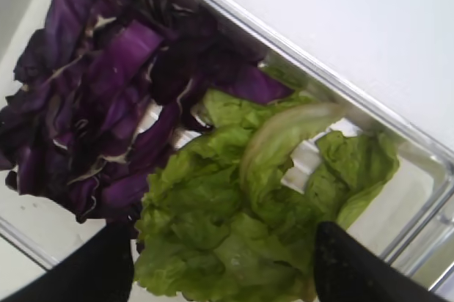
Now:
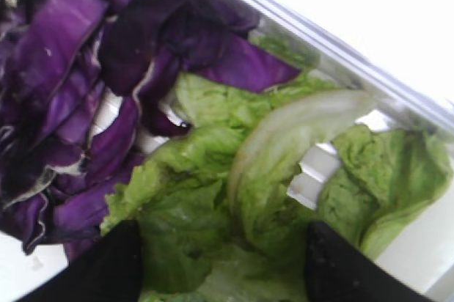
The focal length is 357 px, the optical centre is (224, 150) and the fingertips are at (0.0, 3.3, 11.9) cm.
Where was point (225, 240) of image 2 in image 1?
[237, 210]
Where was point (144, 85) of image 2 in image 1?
[184, 94]
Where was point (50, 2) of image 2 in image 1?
[123, 34]
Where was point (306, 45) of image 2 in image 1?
[299, 72]
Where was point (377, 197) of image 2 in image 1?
[348, 183]
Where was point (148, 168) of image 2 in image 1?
[181, 155]
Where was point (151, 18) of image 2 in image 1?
[194, 49]
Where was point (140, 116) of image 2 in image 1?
[180, 116]
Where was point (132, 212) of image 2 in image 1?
[165, 189]
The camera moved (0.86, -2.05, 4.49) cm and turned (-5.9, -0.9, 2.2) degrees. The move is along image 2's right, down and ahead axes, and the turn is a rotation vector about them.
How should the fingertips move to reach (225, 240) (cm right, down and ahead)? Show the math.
Match in image 1: (237, 210)
Lens distortion: small
With the camera's turn undone = (237, 210) rotated by (5.9, 0.9, -2.2) degrees = (244, 172)
Shift in y = 172 - 240 = -68 px
Pixels from centre = 172 - 150 = 22 px
Depth = (focal length * move down - pixels from centre * move ahead) / shift = (357 * (-2.05) - 22 * 4.49) / (-68) = (-731.85 - 98.78) / (-68) = -830.63 / (-68) = 12.2 cm
Right of the camera = (x - centre x) * depth / focal length = (225 - 224) * 12.2 / 357 = 0.0 cm
Down from the camera = (y - centre y) * depth / focal length = (240 - 150) * 12.2 / 357 = 3.1 cm
Offset = (right, down, depth) - fingertips = (0.0, 3.1, 12.2) - (0.0, 3.3, 11.9) = (0.0, -0.2, 0.3) cm
Would the fingertips close on that exact spot? yes
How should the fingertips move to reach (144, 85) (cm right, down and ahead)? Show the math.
Match in image 1: (184, 94)
Lens distortion: small
With the camera's turn undone = (184, 94) rotated by (5.9, 0.9, -2.2) degrees = (186, 57)
Shift in x = 186 - 144 = 42 px
Pixels from centre = 186 - 224 = -38 px
Depth = (focal length * move right - pixels from centre * move ahead) / shift = (357 * 0.86 - (-38) * 4.49) / 42 = (307.02 - (-170.62)) / 42 = 477.64 / 42 = 11.4 cm
Right of the camera = (x - centre x) * depth / focal length = (144 - 224) * 11.4 / 357 = -2.6 cm
Down from the camera = (y - centre y) * depth / focal length = (85 - 150) * 11.4 / 357 = -2.1 cm
Offset = (right, down, depth) - fingertips = (-2.6, -2.1, 11.4) - (0.0, 3.3, 11.9) = (-2.6, -5.4, -0.5) cm
Would the fingertips close on that exact spot? no
